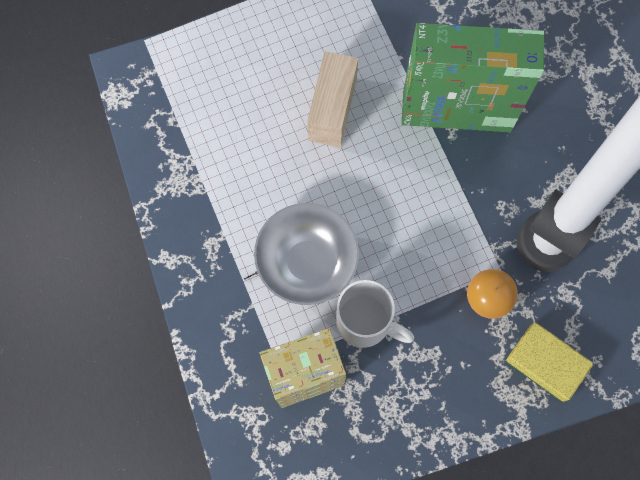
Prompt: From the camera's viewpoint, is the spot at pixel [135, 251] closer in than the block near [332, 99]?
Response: no

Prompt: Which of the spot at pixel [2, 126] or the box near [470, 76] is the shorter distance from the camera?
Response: the box near [470, 76]

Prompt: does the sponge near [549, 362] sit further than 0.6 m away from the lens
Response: yes

